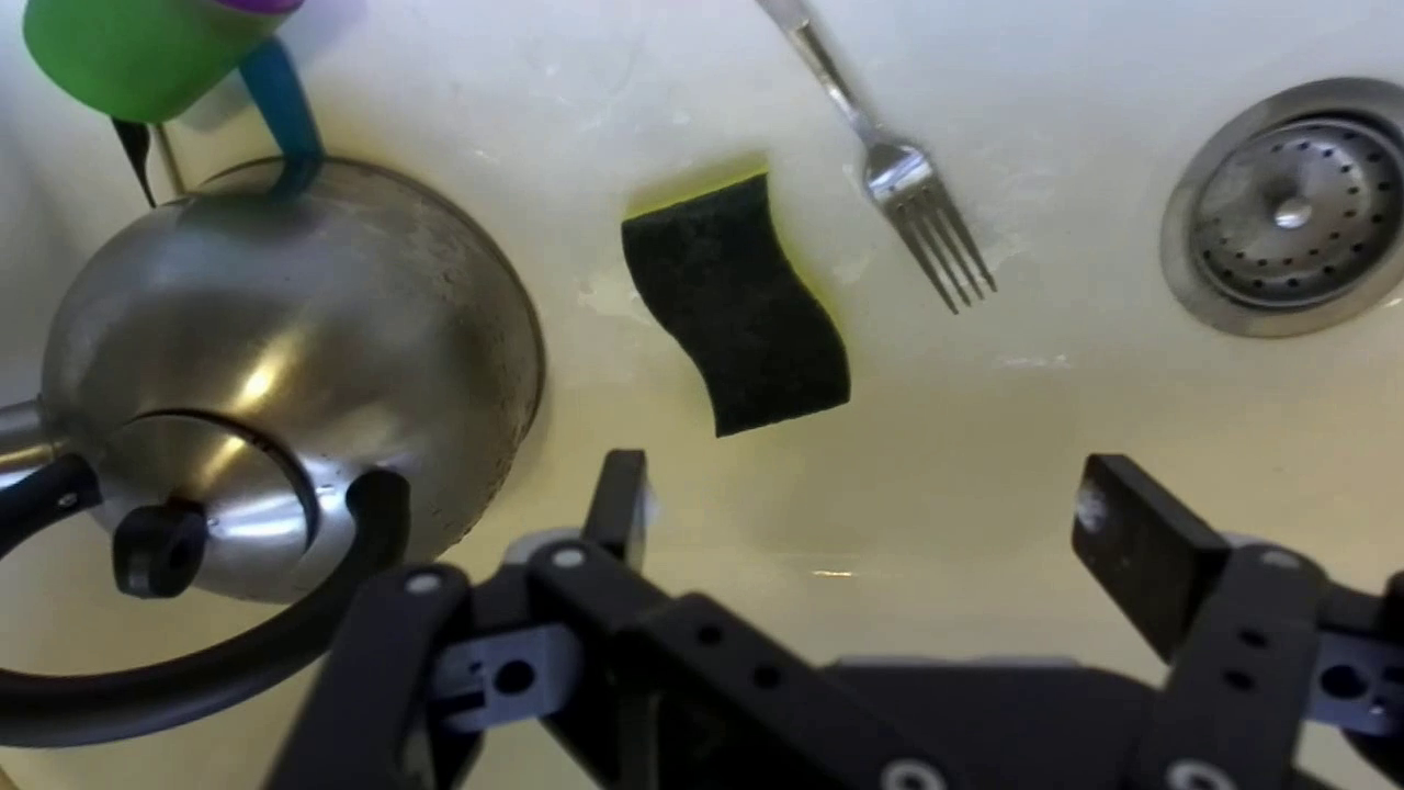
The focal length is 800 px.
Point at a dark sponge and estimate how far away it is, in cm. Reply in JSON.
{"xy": [728, 300], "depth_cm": 36.1}
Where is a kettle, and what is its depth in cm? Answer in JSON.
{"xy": [280, 413], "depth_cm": 28.3}
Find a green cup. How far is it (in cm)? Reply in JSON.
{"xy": [134, 53], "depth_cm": 29.5}
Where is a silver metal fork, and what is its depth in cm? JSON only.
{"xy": [908, 195], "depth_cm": 34.6}
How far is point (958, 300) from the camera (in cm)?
37.0
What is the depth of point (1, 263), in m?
0.35
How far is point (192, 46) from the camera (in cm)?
29.7
